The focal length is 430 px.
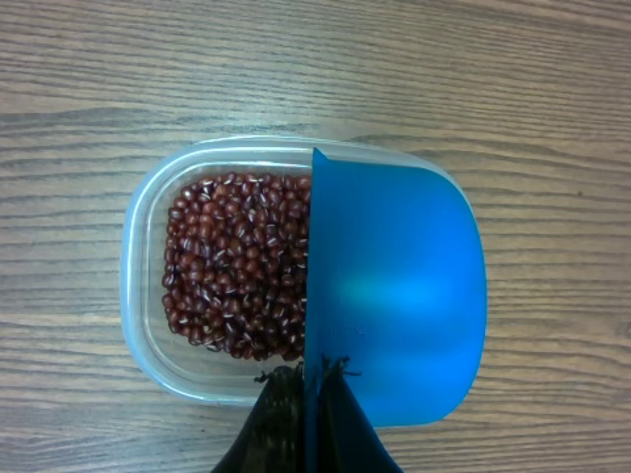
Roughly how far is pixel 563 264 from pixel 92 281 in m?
0.30

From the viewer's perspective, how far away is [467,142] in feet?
0.90

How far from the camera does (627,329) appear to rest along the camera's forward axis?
30.1 centimetres

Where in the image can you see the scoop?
(395,296)

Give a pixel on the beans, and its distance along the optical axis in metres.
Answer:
(237, 264), 0.205 metres

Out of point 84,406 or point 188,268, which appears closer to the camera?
point 188,268

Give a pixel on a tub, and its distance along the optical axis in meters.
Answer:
(149, 217), 0.183 meters

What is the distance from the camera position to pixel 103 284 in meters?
0.24

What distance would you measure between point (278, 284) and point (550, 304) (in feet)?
0.65

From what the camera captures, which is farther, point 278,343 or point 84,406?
point 84,406

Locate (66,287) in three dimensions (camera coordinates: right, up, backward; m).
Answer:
(-0.141, -0.029, -0.242)

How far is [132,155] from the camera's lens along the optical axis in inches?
9.56

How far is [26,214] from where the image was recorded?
9.29 inches

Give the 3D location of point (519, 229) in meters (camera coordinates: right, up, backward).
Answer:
(0.137, 0.005, -0.283)

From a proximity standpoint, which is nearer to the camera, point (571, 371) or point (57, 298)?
point (57, 298)

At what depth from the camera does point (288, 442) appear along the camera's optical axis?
2.47 inches

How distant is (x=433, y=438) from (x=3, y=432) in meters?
0.26

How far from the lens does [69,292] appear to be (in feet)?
0.79

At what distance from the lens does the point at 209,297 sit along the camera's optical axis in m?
0.20
